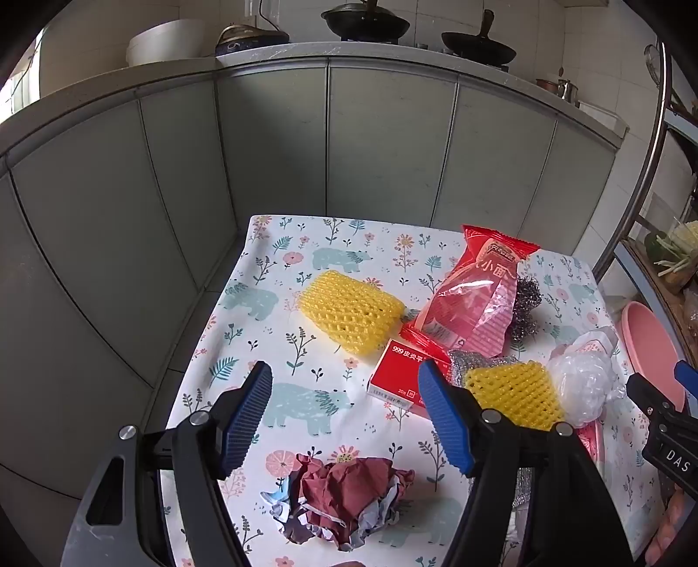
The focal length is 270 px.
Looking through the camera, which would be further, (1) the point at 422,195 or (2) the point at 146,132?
(1) the point at 422,195

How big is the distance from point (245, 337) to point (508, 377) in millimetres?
207

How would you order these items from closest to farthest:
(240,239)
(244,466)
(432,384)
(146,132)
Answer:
(432,384), (244,466), (146,132), (240,239)

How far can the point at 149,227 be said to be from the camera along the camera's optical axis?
0.518 meters

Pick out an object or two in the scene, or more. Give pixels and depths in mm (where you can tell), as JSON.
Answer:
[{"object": "floral tablecloth", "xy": [306, 262], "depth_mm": 290}, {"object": "glossy red wrapper", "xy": [471, 297]}]

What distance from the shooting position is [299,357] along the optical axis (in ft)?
0.690

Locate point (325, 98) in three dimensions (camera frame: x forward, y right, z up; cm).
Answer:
(66.0, -6.7, 60.9)

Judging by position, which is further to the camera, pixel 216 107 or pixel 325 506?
pixel 216 107

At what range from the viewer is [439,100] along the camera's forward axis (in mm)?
626

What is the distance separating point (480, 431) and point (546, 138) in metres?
1.049

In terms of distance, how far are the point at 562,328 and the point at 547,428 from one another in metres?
0.178

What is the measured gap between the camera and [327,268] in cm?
28.4

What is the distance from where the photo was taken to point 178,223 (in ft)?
2.103

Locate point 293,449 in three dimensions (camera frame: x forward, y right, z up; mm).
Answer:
(159, -37, -104)

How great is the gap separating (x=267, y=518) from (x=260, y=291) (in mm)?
202

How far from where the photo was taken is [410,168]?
817 millimetres

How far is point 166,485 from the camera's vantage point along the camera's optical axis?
12.0 cm

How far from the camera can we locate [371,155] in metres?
0.798
